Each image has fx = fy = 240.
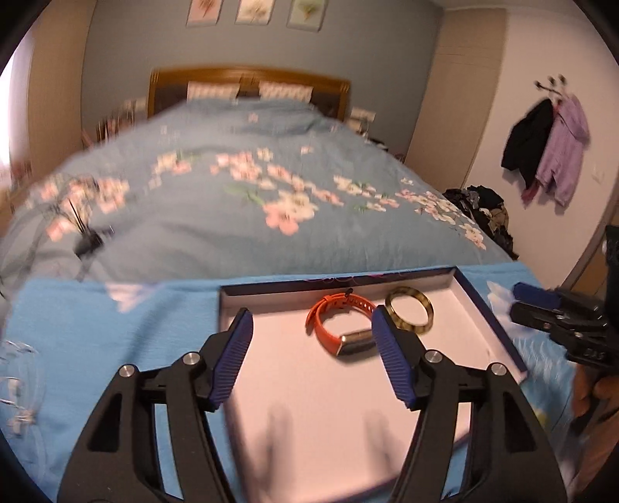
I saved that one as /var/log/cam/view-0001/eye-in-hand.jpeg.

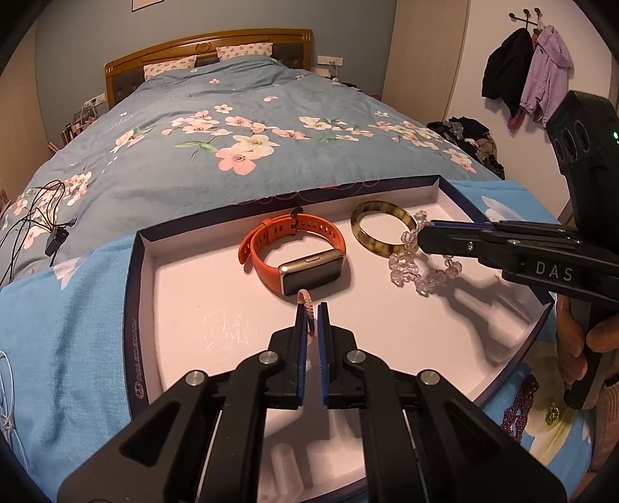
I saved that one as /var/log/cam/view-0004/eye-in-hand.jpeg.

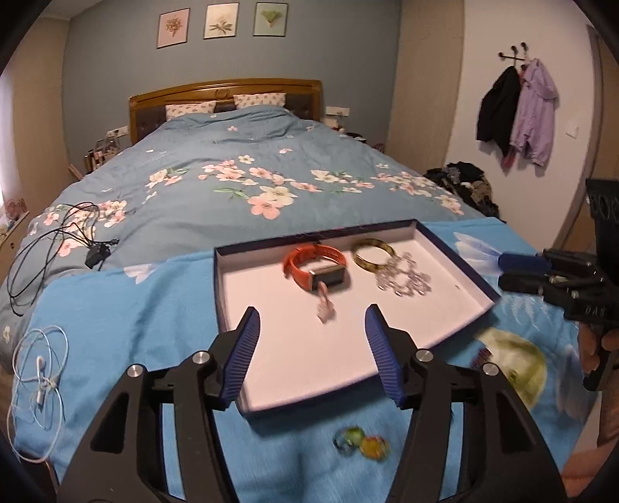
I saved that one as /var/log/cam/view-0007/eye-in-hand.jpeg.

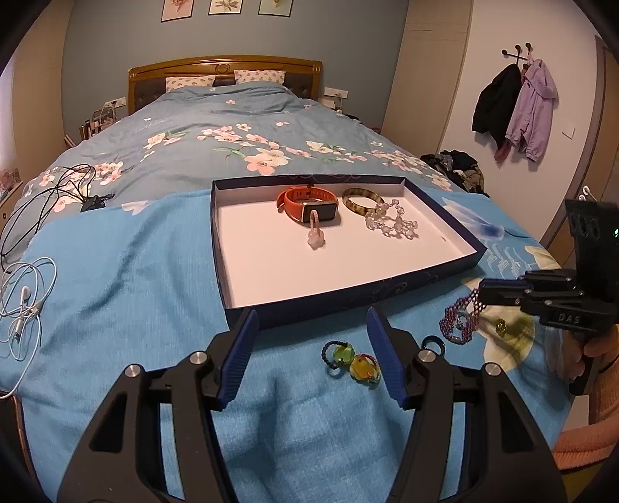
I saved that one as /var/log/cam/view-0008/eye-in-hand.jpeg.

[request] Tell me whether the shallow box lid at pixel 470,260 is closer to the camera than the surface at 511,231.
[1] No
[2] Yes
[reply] 2
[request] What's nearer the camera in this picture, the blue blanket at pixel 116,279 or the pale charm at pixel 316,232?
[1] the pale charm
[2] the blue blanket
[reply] 2
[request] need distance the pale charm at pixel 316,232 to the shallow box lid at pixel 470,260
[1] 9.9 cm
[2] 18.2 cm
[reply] 2
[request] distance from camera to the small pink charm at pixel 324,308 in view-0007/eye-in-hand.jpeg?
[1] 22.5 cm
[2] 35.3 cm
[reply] 1
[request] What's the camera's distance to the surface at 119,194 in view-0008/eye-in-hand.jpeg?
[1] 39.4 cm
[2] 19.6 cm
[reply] 1
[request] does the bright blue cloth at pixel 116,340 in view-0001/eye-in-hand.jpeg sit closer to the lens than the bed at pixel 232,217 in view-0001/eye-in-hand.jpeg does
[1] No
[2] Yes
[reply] 2
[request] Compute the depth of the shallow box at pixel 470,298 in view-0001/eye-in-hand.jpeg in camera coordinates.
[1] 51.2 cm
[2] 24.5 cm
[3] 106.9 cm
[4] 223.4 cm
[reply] 2
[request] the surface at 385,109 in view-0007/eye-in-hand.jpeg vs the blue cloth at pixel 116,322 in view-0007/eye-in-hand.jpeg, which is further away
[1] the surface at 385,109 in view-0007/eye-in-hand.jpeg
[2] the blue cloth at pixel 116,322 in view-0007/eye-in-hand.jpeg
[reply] 1
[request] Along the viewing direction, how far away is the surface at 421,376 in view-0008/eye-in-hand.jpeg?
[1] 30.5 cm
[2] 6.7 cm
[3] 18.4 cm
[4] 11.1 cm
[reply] 2
